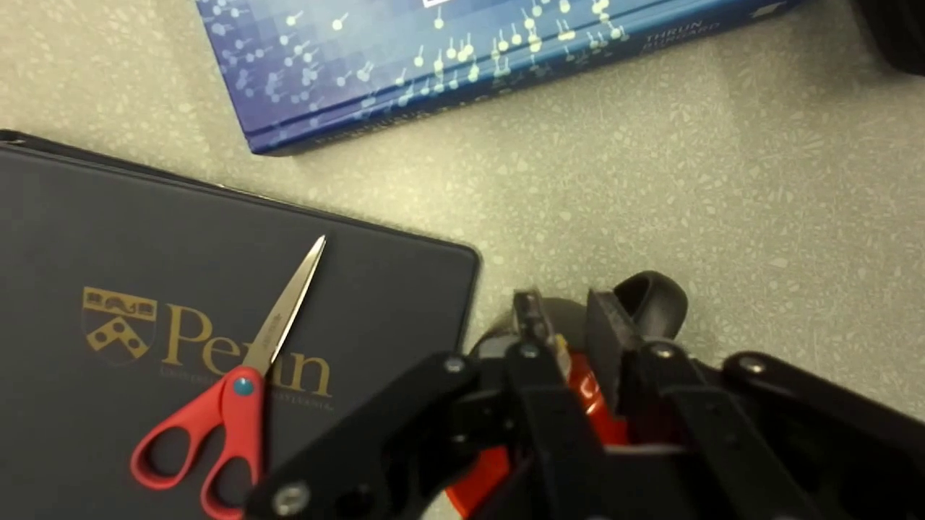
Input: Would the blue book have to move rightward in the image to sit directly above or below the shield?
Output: No
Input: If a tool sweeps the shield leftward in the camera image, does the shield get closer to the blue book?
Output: No
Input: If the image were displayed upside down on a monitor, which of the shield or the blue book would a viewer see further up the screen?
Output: The shield
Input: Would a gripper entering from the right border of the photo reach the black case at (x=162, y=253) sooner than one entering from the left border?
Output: No
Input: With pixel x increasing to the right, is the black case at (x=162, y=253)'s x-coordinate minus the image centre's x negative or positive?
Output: Negative
